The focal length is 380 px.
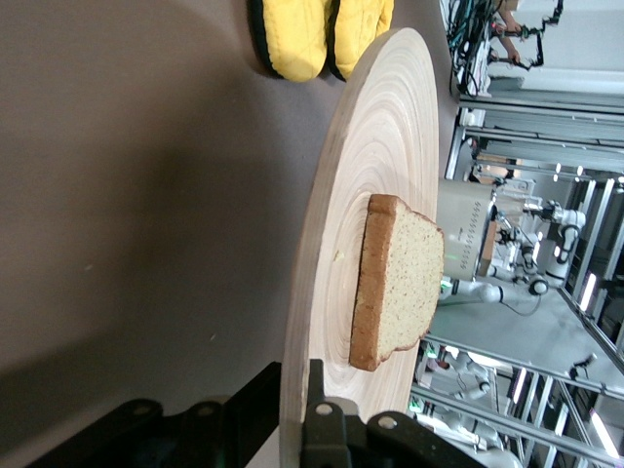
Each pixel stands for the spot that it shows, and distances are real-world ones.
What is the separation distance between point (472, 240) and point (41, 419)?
0.929 metres

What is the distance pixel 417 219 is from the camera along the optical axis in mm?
238

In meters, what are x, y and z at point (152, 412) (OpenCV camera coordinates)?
(-0.049, 0.052, 0.112)

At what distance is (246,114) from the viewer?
0.236 m

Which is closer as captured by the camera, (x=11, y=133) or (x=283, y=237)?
(x=11, y=133)

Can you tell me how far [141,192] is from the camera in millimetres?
175

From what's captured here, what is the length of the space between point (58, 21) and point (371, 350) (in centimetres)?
20.2

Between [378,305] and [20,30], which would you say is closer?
[20,30]

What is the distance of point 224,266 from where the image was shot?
0.821ft

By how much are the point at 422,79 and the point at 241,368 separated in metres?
0.246

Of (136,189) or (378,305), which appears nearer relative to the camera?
(136,189)

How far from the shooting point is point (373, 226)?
0.213m

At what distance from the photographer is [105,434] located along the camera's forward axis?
10.2 centimetres

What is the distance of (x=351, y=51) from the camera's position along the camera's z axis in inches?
11.02

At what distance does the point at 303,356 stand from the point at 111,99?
0.126 metres

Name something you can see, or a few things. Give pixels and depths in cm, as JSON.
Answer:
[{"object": "bread", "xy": [395, 283], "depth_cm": 22.5}]

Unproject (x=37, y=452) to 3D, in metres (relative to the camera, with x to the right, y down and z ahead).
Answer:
(-0.114, 0.088, 0.155)

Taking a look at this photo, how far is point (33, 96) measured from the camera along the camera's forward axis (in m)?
0.125
